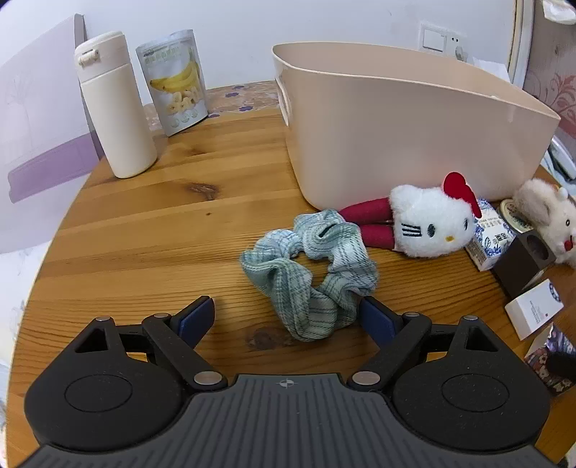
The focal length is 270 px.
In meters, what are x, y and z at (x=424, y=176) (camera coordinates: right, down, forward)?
(0.101, -0.043, 0.175)

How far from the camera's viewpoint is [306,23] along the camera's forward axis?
443 millimetres

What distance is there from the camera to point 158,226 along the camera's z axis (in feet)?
0.725

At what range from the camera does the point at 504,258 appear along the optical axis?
0.494ft

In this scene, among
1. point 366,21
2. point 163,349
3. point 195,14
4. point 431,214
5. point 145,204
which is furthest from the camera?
point 366,21

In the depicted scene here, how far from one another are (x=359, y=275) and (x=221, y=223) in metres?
0.128

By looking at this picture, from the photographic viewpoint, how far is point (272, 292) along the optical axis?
13.8 centimetres

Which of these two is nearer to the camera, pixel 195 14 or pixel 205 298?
pixel 205 298

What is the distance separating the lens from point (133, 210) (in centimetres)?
24.0

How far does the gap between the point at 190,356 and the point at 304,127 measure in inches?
5.76

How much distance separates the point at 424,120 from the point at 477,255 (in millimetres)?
111

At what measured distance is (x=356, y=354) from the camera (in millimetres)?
141

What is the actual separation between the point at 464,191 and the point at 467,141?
0.121 ft

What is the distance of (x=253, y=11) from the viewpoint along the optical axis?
1.335 feet

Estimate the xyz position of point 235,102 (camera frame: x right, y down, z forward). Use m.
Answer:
(-0.091, -0.239, 0.433)

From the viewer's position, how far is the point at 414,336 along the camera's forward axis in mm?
79

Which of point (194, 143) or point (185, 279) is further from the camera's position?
point (194, 143)

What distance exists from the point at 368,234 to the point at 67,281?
0.856 ft

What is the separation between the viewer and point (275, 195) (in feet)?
0.789

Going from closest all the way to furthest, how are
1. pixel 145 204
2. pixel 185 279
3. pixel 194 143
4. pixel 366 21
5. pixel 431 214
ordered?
pixel 431 214 < pixel 185 279 < pixel 145 204 < pixel 194 143 < pixel 366 21

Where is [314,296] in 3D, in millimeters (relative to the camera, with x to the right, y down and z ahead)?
(14, 31, 136)

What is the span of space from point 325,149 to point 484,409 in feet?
0.519

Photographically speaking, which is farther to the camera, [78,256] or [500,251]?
[78,256]
